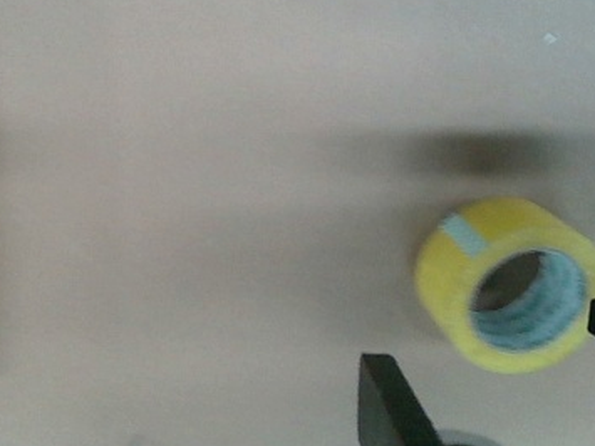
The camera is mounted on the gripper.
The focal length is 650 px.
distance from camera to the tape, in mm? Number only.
400
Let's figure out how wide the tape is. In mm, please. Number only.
118
